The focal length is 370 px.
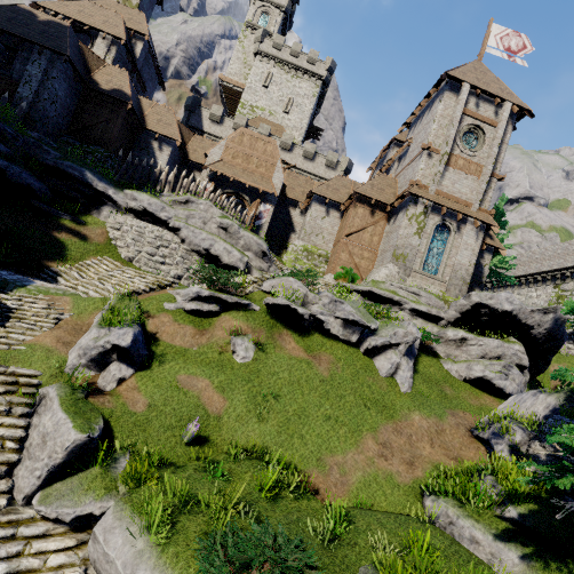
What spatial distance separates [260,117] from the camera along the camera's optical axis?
5251 centimetres

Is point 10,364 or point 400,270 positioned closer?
point 10,364

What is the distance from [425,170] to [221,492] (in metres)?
25.0

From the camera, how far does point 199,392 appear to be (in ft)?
38.7

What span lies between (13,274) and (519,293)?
131ft

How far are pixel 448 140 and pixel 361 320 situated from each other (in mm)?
17447

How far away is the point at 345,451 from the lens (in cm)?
1172

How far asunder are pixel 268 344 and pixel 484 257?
890 inches

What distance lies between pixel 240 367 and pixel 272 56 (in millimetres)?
52971

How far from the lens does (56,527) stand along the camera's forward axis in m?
7.40

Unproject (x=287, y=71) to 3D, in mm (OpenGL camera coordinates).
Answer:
(123, 29896, -53584)

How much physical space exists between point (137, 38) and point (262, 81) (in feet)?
73.5

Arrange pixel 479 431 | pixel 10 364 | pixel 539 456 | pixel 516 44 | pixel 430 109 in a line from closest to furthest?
pixel 10 364
pixel 539 456
pixel 479 431
pixel 430 109
pixel 516 44

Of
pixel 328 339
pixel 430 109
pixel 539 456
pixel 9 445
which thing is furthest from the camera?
pixel 430 109

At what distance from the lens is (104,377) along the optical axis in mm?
11097

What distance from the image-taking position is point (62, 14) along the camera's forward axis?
98.4 ft

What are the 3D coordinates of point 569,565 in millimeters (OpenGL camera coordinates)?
(6315, -6219, -7638)

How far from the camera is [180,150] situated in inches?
1245

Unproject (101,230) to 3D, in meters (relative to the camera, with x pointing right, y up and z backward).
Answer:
(-10.12, 3.01, -20.37)

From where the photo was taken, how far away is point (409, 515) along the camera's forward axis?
32.4 ft

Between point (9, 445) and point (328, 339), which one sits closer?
point (9, 445)

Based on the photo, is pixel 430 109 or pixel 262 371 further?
pixel 430 109

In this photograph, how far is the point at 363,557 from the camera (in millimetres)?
7283
